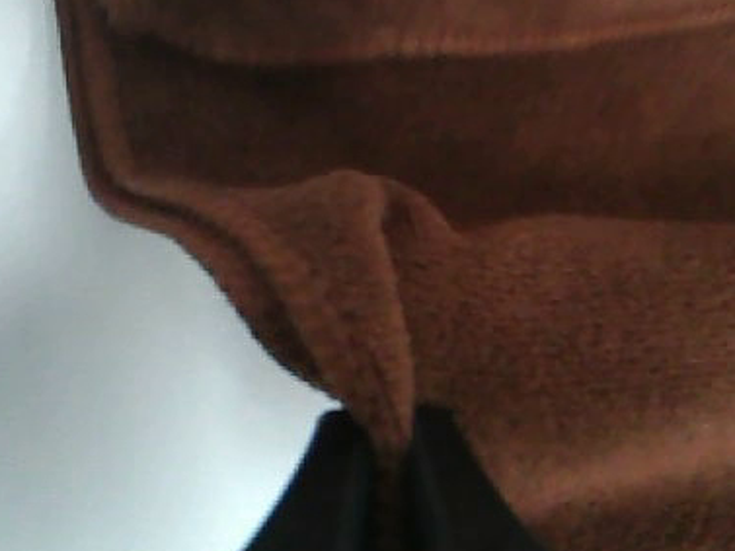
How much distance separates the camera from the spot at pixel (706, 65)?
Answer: The spot at pixel (706, 65) sits about 0.192 m away.
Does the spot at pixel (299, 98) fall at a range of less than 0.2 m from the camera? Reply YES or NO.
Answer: YES
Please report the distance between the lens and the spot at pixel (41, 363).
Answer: 0.173 m, roughly.
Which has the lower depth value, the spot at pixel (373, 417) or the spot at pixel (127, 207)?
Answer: The spot at pixel (373, 417), by the look of it.
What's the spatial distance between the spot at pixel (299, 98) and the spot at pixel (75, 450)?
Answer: I get 0.076 m.
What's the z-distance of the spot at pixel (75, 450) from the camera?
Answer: Somewhere near 0.178 m.
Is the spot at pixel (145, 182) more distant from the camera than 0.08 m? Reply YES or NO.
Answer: YES
